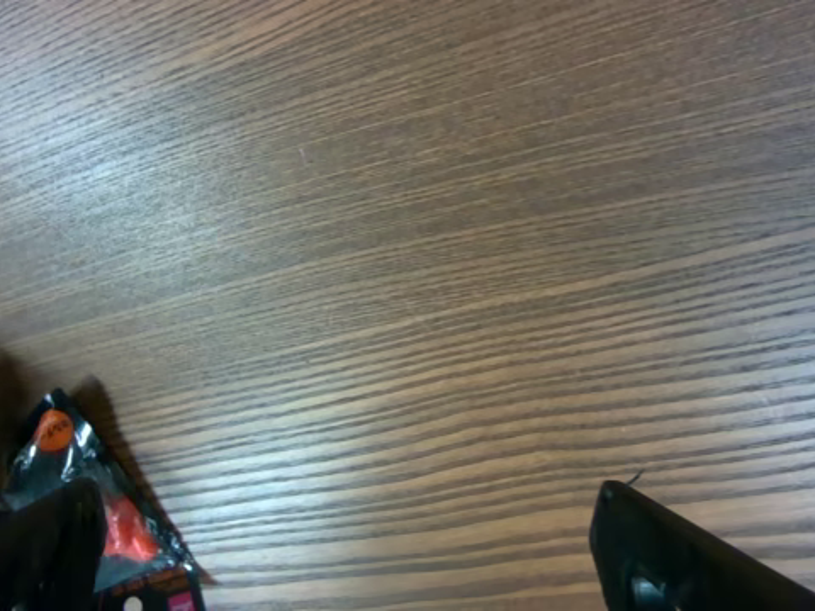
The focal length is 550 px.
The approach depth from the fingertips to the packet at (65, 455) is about 14.7 cm.
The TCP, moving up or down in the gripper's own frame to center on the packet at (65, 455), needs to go 11.4 cm down.
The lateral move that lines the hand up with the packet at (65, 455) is 14.4 cm to the left.
